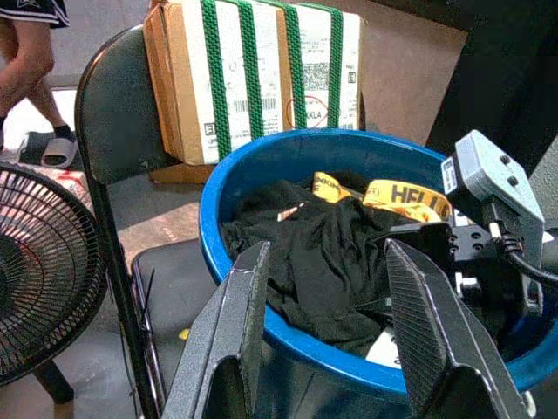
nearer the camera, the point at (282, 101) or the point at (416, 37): point at (282, 101)
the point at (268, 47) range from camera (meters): 0.401
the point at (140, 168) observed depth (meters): 0.463
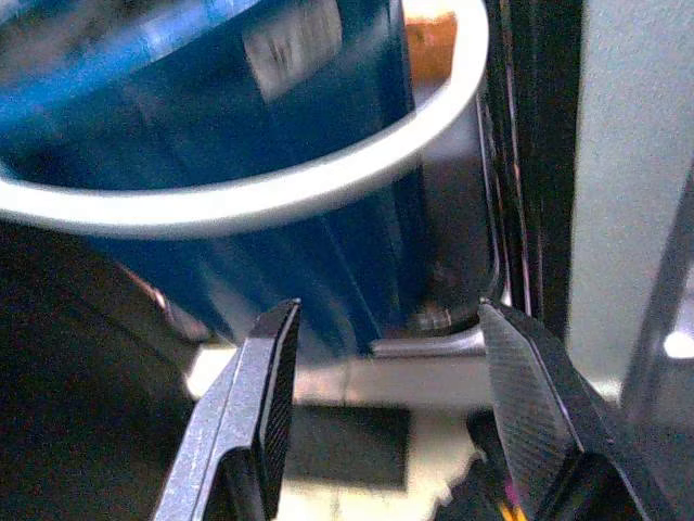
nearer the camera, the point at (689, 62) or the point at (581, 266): point at (689, 62)
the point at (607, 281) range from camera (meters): 0.394
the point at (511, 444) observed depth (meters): 0.089
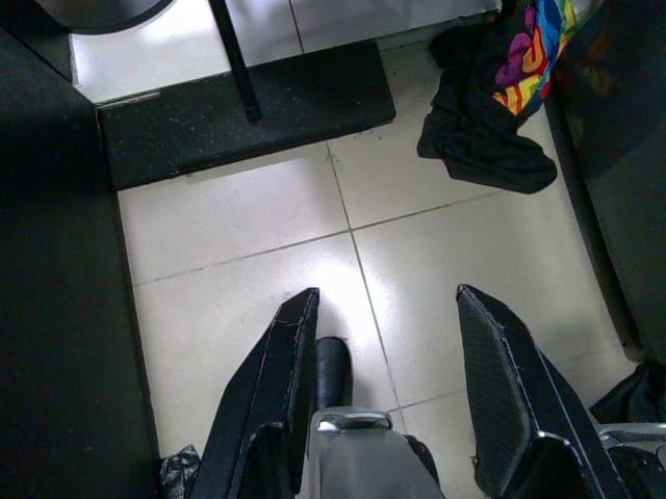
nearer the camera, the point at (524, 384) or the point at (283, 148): point at (524, 384)
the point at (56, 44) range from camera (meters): 0.630
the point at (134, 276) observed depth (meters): 0.677
